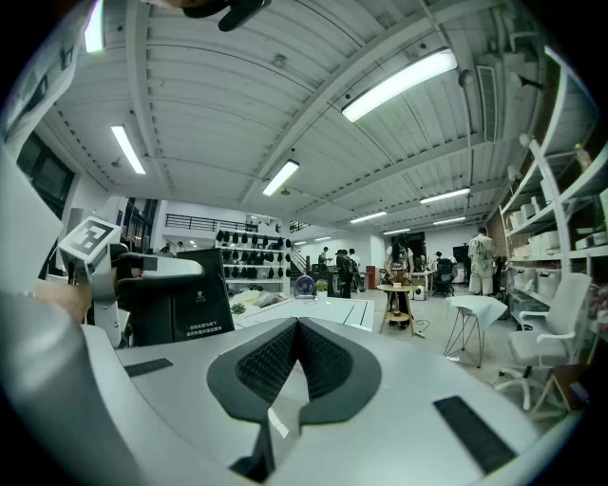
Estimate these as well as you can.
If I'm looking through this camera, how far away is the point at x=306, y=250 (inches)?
It's roughly 266.4 in from the lens.

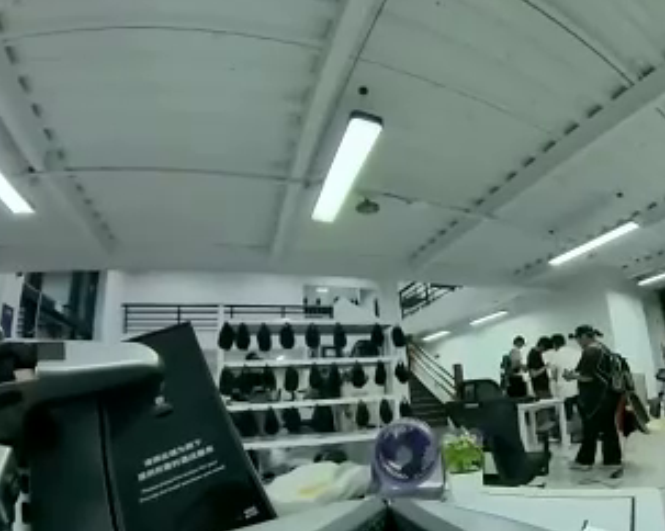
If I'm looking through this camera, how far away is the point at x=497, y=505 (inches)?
It's roughly 19.1 in from the lens.

